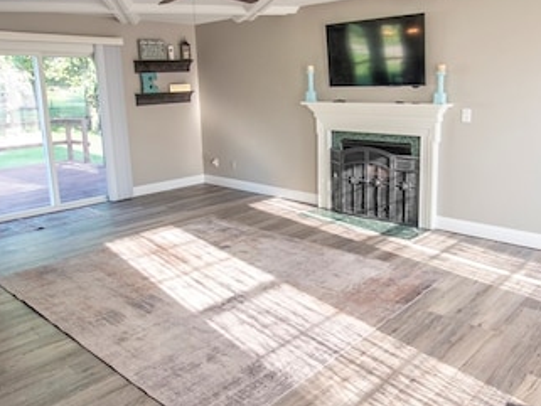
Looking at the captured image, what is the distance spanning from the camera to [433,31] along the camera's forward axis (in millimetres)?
4352

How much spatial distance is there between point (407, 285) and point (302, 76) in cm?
315

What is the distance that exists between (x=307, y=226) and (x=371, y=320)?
2118 mm

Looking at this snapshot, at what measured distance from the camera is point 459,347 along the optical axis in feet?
8.87

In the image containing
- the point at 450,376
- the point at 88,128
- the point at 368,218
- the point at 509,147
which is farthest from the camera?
the point at 88,128

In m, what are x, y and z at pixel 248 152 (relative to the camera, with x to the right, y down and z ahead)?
(-0.28, -0.73, 6.67)

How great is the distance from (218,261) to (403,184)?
2111 mm

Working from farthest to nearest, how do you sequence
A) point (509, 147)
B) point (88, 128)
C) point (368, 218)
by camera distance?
1. point (88, 128)
2. point (368, 218)
3. point (509, 147)

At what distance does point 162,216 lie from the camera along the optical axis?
5.70 metres

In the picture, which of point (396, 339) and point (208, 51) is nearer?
point (396, 339)

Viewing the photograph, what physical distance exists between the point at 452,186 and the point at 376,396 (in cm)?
279

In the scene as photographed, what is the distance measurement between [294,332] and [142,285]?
4.58 ft

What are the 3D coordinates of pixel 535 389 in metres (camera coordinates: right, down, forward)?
(1.32, 0.93, 2.32)

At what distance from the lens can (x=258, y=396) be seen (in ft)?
7.98

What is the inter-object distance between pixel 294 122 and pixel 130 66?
2.33 meters

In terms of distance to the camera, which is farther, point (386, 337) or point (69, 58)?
point (69, 58)

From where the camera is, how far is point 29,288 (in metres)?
3.84

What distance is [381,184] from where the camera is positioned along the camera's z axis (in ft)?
16.8

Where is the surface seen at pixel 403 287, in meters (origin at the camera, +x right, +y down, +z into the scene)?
(1.00, 0.62, 3.49)

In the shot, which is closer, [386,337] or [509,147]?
[386,337]

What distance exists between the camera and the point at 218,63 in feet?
22.0

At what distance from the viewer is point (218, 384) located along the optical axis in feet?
8.34

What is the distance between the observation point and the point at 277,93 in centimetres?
607
